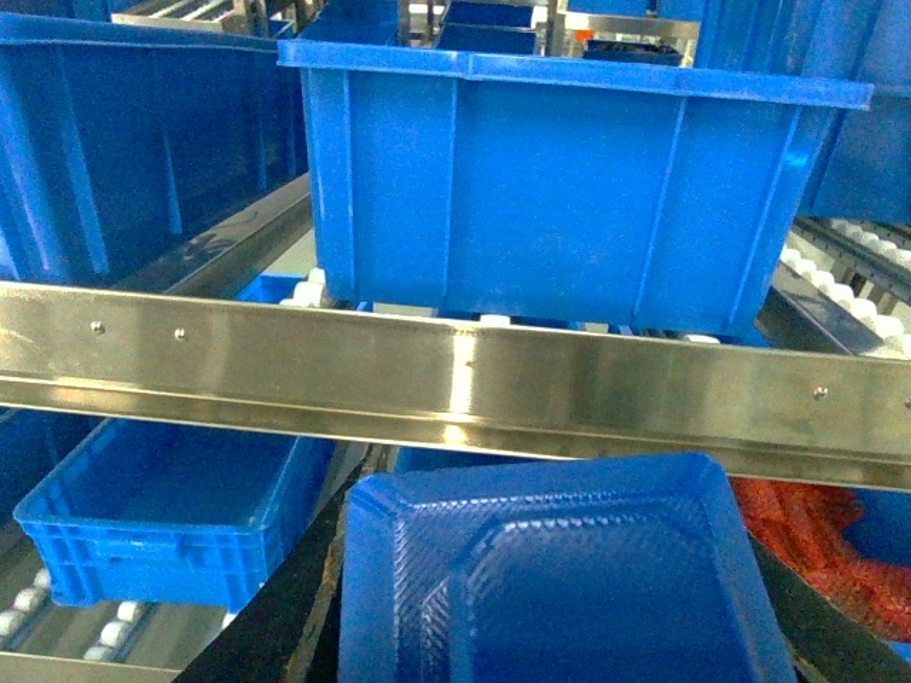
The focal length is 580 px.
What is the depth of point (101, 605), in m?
0.78
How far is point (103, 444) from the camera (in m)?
0.86
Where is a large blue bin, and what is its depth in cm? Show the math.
Location: (548, 572)
Opposite edges: (346, 569), (756, 569)
Size in pixels = 756 - 346 = 410 px
Real size ~ 4.6 cm
Distance from the camera = focal length * real size / size in pixels = 580 * 4.6 / 410 = 6.5 cm
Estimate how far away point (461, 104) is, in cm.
34.0
